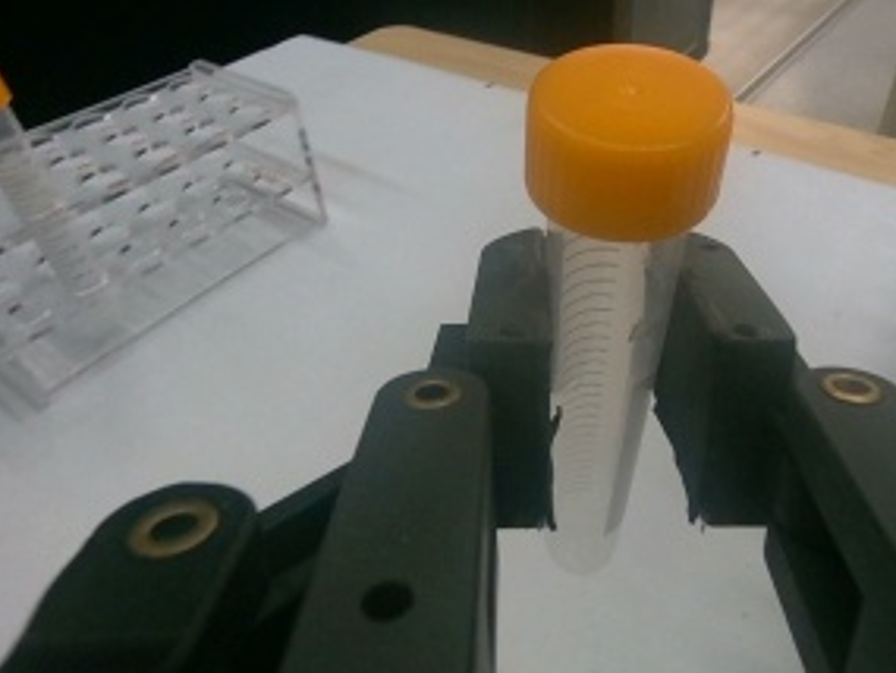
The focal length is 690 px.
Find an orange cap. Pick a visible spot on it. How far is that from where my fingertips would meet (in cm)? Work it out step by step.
Where the fingertips would meet: pixel (606, 335), depth ≈ 11.2 cm
Orange cap: pixel (630, 111), depth ≈ 5.8 cm
Ahead = object depth - fingertip depth = 5.8 - 11.2 = -5.4 cm
Right of the fingertips ≈ -0.2 cm
Down from the fingertips ≈ -2.2 cm
Straight-line distance = √(ahead² + right² + down²) = √((-5.4)² + (-0.2)² + (-2.2)²) = 5.8 cm
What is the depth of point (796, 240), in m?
0.34
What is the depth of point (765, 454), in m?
0.08
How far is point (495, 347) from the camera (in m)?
0.07
